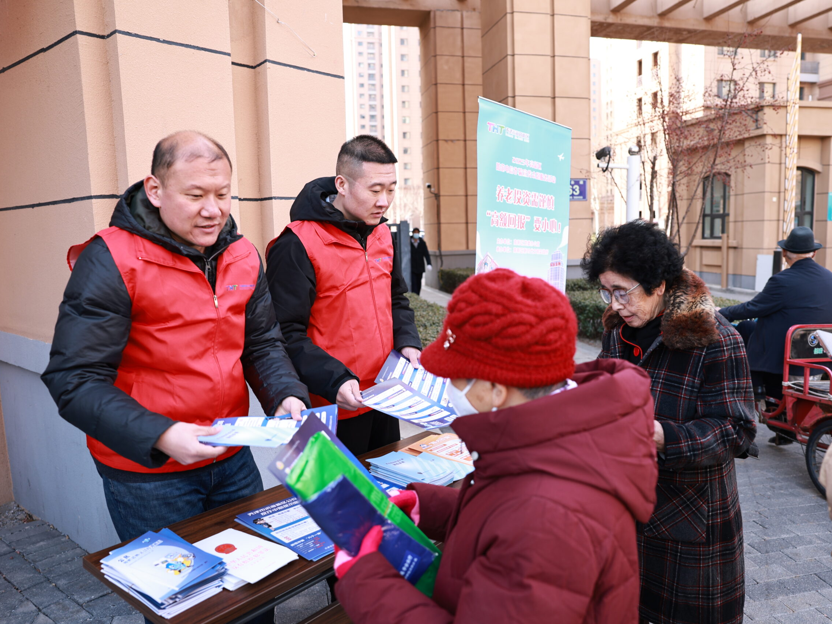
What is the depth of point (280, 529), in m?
1.884
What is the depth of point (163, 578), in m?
1.578
